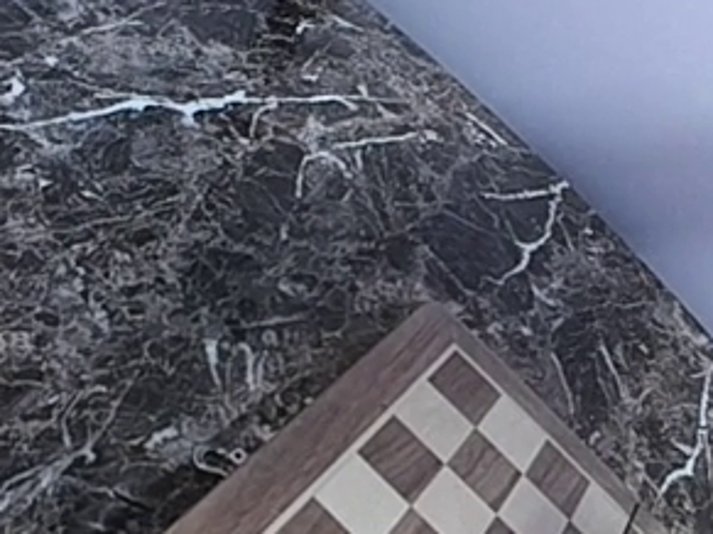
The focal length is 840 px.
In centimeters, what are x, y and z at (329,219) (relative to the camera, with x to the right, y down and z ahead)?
(-1.4, -2.6, 45.3)

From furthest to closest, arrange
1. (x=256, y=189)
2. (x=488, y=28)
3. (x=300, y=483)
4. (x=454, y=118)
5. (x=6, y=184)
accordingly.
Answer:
(x=488, y=28) → (x=454, y=118) → (x=256, y=189) → (x=6, y=184) → (x=300, y=483)

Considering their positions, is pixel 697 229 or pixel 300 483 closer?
pixel 300 483

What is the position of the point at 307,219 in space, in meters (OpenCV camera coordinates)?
(-0.026, -0.025, 0.444)

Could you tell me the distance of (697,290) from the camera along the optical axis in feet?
2.240

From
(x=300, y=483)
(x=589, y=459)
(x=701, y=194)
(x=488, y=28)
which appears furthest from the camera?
(x=488, y=28)

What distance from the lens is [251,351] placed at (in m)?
0.362

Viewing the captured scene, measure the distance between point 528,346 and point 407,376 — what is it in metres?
0.131

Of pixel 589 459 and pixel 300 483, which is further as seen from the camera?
pixel 589 459

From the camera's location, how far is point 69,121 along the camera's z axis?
405 millimetres

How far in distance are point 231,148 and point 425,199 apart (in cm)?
12.8

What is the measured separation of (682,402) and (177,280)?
0.340 m

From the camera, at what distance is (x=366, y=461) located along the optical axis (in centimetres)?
31.8

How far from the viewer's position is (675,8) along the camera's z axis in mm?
628

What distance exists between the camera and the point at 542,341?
18.89 inches

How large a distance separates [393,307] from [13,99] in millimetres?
221

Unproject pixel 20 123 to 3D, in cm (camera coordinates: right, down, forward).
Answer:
(-16.2, -7.3, 38.6)

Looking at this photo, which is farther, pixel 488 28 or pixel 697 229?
pixel 488 28

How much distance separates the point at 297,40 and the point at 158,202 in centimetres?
23.2

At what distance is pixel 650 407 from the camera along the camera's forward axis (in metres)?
0.495

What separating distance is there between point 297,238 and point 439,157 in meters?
0.168

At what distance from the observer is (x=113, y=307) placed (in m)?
0.339

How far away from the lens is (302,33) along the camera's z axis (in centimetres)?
59.0
